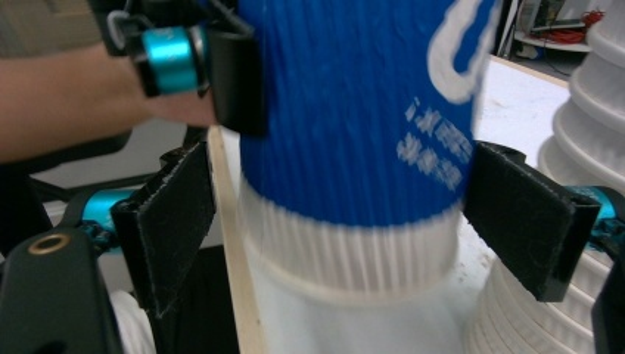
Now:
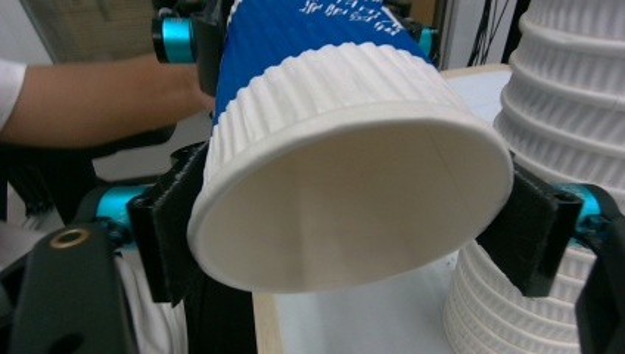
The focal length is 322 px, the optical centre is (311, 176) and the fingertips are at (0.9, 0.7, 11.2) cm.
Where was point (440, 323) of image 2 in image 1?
[463, 339]
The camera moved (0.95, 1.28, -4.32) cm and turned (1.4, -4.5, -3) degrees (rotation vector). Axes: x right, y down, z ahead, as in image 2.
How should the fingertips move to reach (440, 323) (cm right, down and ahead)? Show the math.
Match in image 1: (463, 339)
Lens distortion: small
With the camera's turn undone = (463, 339) rotated by (-1.4, 4.5, 3) degrees = (488, 365)
Parallax in x = 488 − 440 = 48 px
Pixels from centre = 488 − 311 = 177 px
Depth = (focal length × move right − pixels from centre × move ahead) / parallax = (322 × 0.95 − 177 × (-4.32)) / 48 = (305.9 − (-764.64)) / 48 = 1070.54 / 48 = 22.3 cm
Right of the camera = (x − centre x) × depth / focal length = (440 − 311) × 22.3 / 322 = 8.9 cm
Down from the camera = (y − centre y) × depth / focal length = (323 − 176) × 22.3 / 322 = 10.2 cm
From the fingertips = (right, down, depth) − fingertips = (8.9, 10.2, 22.3) − (0.9, 0.7, 11.2) = (8.0, 9.5, 11.1) cm
Between the fingers? no
